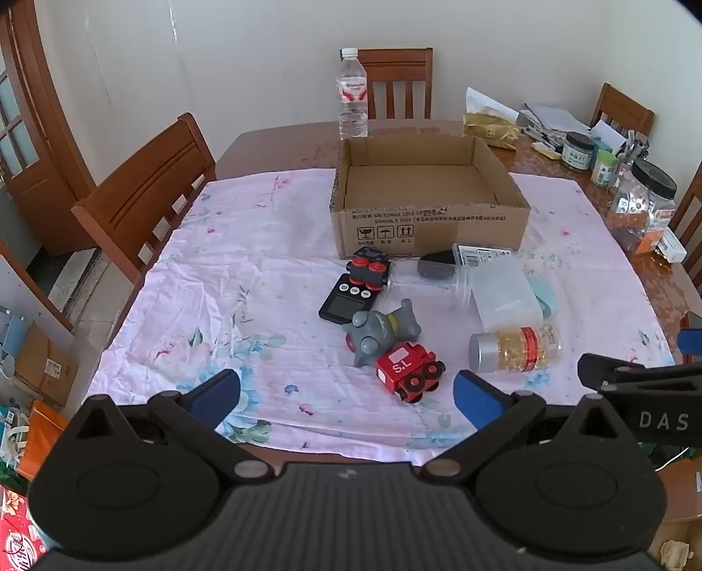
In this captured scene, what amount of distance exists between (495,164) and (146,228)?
64.3cm

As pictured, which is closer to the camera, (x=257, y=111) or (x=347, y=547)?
(x=347, y=547)

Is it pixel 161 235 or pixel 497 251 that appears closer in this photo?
pixel 497 251

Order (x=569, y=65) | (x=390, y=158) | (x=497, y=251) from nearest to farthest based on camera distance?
1. (x=497, y=251)
2. (x=390, y=158)
3. (x=569, y=65)

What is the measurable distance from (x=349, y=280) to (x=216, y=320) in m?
0.166

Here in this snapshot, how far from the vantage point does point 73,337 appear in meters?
1.340

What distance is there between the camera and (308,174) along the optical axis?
1.899 ft

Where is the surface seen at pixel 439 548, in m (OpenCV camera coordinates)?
(0.014, 0.039, 0.038)

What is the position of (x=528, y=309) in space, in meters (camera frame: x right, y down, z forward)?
(0.182, 0.014, 0.294)

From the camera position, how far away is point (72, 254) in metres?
1.807

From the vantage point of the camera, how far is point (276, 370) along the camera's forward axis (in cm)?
32.7

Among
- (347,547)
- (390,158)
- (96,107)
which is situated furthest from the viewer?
(96,107)

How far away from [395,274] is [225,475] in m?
0.341

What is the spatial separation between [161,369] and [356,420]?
0.232 m

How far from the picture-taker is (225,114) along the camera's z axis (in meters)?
1.328

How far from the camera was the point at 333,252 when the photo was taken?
0.432 meters

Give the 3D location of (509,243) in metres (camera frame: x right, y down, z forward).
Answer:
(0.214, -0.068, 0.392)

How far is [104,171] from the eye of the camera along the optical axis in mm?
1498

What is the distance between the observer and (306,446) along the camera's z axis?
0.885 feet

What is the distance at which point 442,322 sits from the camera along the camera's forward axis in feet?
1.139

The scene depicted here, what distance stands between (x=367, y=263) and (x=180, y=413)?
0.999ft

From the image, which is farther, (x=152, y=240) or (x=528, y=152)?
(x=528, y=152)

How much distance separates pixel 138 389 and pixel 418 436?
1.022ft
